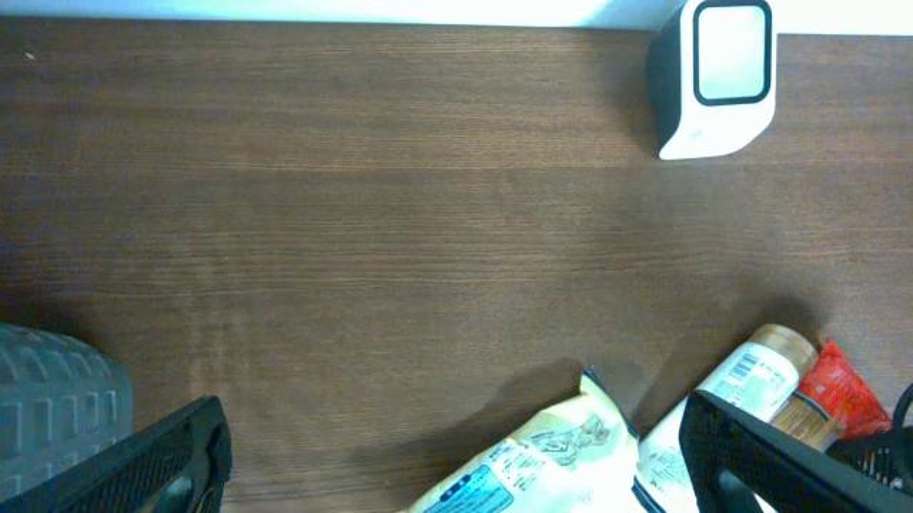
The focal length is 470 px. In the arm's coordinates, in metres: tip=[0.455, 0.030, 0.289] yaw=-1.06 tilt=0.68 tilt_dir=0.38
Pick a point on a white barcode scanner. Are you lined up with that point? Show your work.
White barcode scanner: pixel (711, 56)
Going straight down, the gripper lands at: (420, 374)
Error right in the picture: about 0.237 m
Error up in the picture: about 0.267 m
Picture right, in the arm's axes = (cos(yaw), sin(yaw)) = (cos(-1.06), sin(-1.06)) = (0.489, -0.872)
Picture up, in the arm's axes = (-sin(yaw), cos(yaw)) = (0.872, 0.489)
Move = error right * picture right + error up * picture up = 0.237 * (0.489, -0.872) + 0.267 * (0.872, 0.489) = (0.349, -0.076) m
Target = tip + move = (0.455, 0.030) + (0.349, -0.076) = (0.804, -0.046) m
Distance to move = sqrt(0.349^2 + (-0.076)^2) = 0.357 m
Lined up (within 0.02 m)? 0.357 >= 0.02, so no
